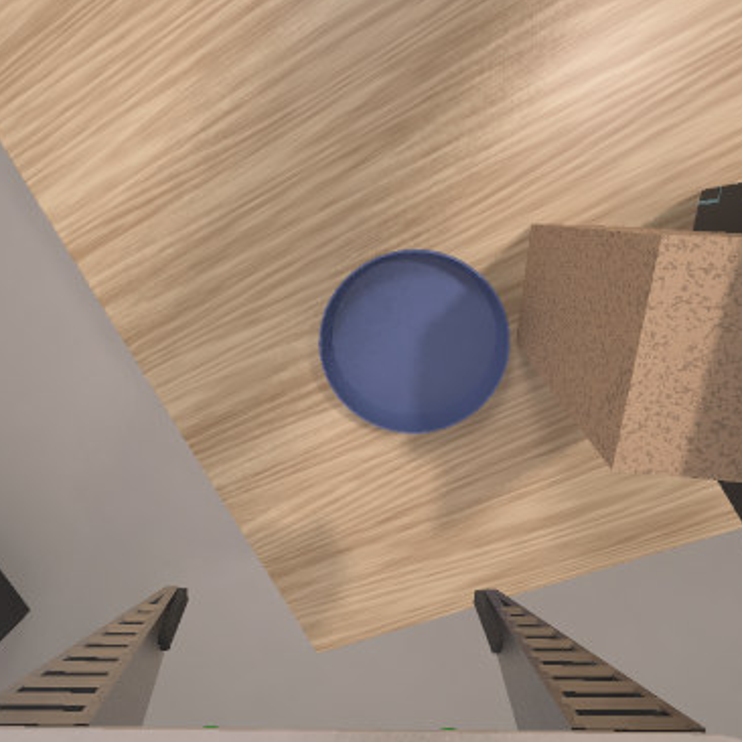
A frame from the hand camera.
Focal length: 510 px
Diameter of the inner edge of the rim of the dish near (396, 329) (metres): 0.09 m
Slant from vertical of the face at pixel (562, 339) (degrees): 0°
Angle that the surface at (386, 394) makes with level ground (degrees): 0°
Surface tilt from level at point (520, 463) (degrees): 0°
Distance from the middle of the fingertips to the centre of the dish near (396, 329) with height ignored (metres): 0.03 m
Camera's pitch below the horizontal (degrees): 72°
